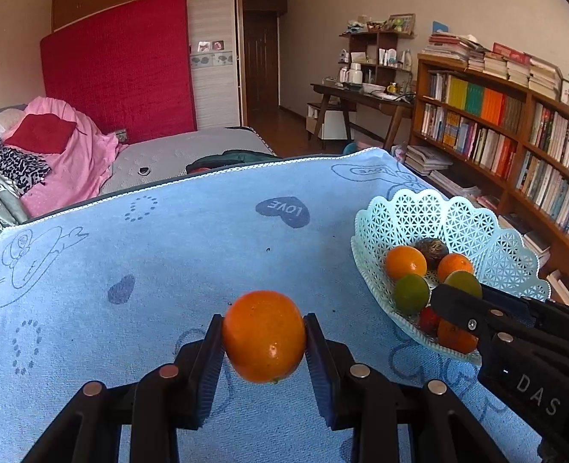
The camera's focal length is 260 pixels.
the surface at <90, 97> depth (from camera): 1.99 m
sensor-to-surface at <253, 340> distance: 0.09 m
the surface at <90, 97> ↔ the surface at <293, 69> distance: 3.20 m
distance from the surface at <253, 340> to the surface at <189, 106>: 2.95 m
